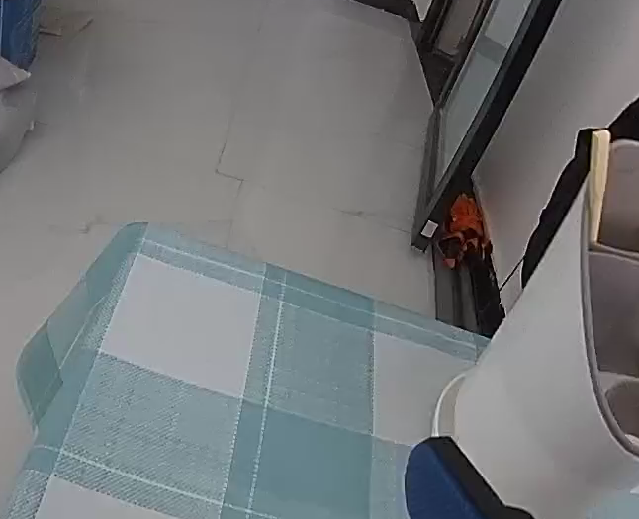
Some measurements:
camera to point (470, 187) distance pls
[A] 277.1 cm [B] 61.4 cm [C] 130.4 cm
C
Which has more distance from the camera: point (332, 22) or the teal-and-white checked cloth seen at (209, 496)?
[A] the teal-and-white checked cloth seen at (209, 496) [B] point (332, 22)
B
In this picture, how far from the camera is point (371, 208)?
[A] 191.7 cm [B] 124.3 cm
B
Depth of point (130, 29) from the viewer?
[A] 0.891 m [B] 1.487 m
B
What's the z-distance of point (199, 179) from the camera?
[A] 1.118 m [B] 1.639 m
A
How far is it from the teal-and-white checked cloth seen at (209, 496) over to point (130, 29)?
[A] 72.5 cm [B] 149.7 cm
B
